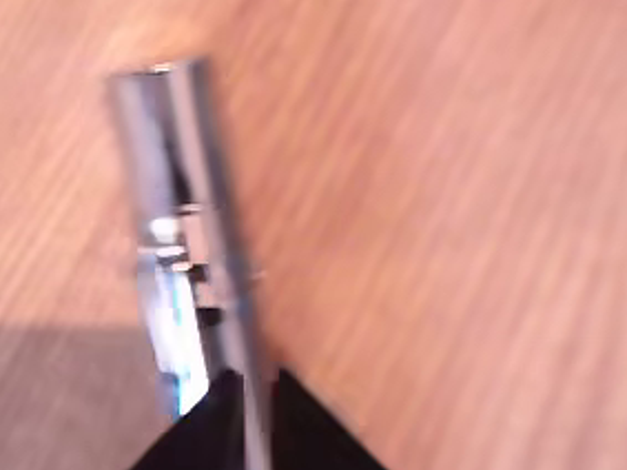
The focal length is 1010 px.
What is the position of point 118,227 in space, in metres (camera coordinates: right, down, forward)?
(-0.031, -0.001, 0.158)

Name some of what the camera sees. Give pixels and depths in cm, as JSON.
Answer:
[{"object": "metallic laser pointer", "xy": [176, 174], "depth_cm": 15.8}]

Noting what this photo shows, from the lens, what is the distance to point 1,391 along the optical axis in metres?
0.16

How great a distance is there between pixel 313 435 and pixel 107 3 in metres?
0.08

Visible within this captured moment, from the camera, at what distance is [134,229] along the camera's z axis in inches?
6.26

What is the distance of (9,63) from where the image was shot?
5.87 inches

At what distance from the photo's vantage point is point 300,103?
0.16m

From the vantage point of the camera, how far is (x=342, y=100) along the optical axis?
0.16 meters

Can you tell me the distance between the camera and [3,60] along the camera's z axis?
5.86 inches

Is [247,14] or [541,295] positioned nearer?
[247,14]

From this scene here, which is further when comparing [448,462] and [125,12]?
[448,462]

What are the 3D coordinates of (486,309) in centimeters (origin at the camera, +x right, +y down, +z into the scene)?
(3.0, 1.3, 17.8)

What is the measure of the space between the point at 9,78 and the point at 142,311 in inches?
1.68

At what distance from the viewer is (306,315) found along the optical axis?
170mm

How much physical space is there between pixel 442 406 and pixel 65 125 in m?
0.08

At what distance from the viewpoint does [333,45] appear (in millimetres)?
162

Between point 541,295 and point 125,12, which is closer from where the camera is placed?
point 125,12

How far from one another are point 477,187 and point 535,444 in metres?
0.05
